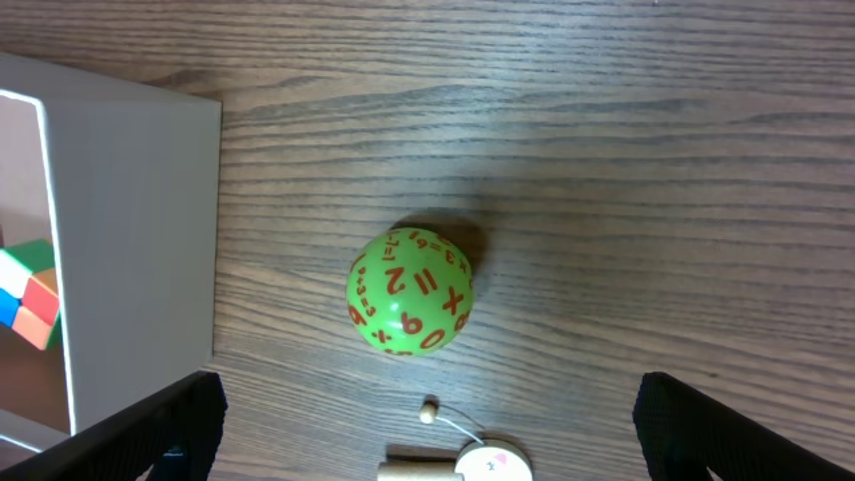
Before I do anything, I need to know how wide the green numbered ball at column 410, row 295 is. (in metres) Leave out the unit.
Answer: 0.060
